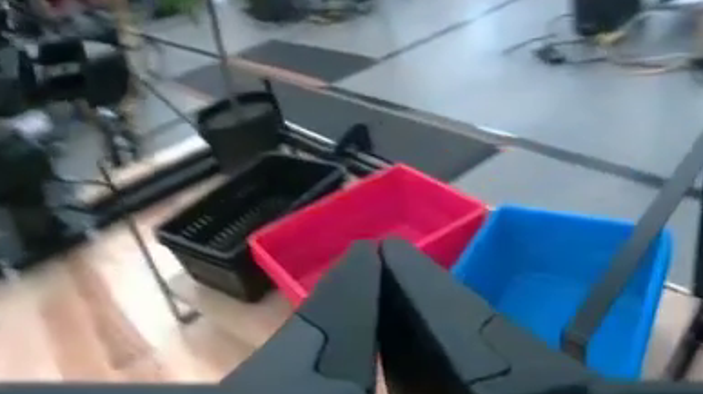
### How far is the spot at [329, 28] from me, looking through this camera?
~4.15 m

### Please verify whether the lens is less than 2 m from the spot at [431, 128].
no

### Checking: how far is the spot at [576, 126] from my camera right now?
~2.52 m

### how far apart the spot at [576, 126] and the spot at [643, 189]
~0.52 m

### Identify whichever of the spot at [643, 189] and the spot at [17, 135] lies farther from the camera.
the spot at [643, 189]

### how far is the spot at [616, 160] from the spot at [431, 128] in real life
~0.85 m

### Seen from the camera, which is farther off, the spot at [616, 160] or the spot at [547, 62]?
the spot at [547, 62]

### Checking: how far is the spot at [17, 135] from the spot at [329, 28]?
~3.65 m

